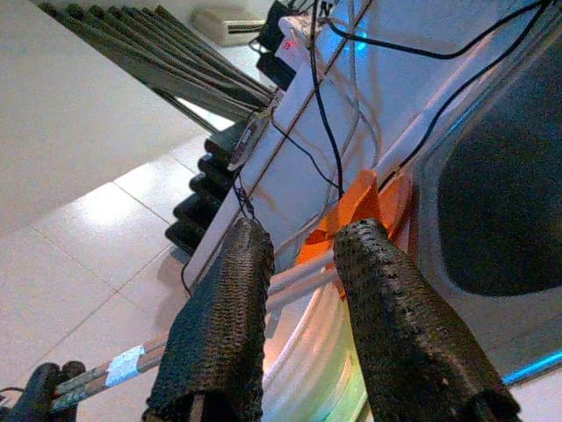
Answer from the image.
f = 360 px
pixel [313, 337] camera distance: 0.222 m
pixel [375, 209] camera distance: 0.374 m
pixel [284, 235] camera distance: 0.715 m
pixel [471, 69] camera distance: 0.442 m
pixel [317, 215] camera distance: 0.650 m
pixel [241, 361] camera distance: 0.061 m
